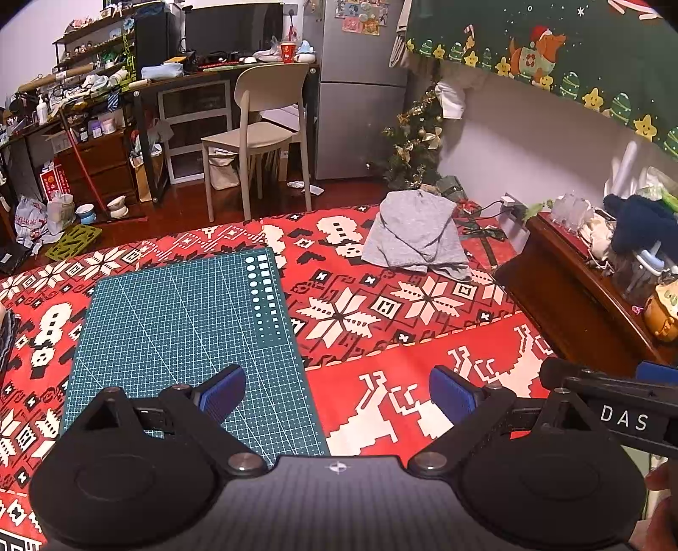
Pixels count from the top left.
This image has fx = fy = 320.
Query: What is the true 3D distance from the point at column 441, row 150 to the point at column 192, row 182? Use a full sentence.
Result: The straight-line distance between the point at column 441, row 150 and the point at column 192, row 182 is 150.5cm.
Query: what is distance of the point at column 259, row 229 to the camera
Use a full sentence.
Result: Relative to the camera, the point at column 259, row 229 sits at a depth of 51.6cm.
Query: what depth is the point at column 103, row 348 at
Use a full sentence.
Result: Seen from the camera, the point at column 103, row 348 lies at a depth of 31.4cm.
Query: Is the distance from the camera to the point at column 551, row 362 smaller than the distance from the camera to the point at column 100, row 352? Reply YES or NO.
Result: YES
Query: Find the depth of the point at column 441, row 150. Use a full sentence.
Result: The range from the camera to the point at column 441, row 150 is 147.9cm.
